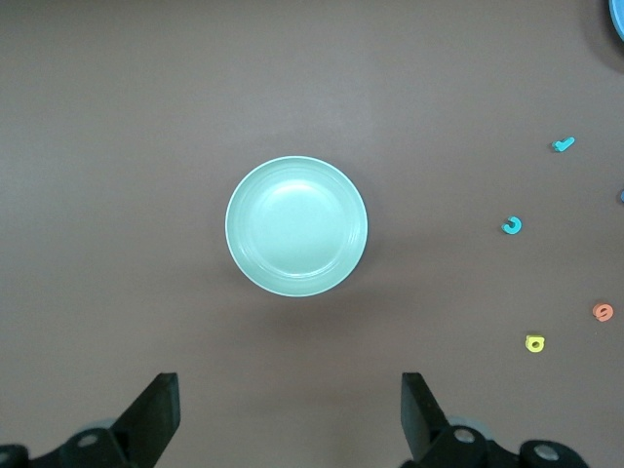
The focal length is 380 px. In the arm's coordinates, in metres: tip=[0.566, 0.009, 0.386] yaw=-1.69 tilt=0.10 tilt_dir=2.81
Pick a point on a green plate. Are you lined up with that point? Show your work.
Green plate: at (296, 226)
Spot straight below the gripper: (313, 232)
Offset right in the picture ≈ -0.023 m
Offset up in the picture ≈ 0.008 m
Picture right, in the arm's axes = (cos(yaw), sin(yaw)) = (cos(-1.69), sin(-1.69)) = (-0.119, -0.993)
Picture up, in the arm's axes = (-sin(yaw), cos(yaw)) = (0.993, -0.119)
Move = offset right · picture right + offset up · picture up = -0.023 · (-0.119, -0.993) + 0.008 · (0.993, -0.119) = (0.011, 0.022) m
New position = tip + move = (0.566, 0.009) + (0.011, 0.022) = (0.577, 0.031) m
Length of the move = √(0.011² + 0.022²) = 0.025 m
Lined up (within 0.02 m)? 0.025 ≥ 0.02, so no
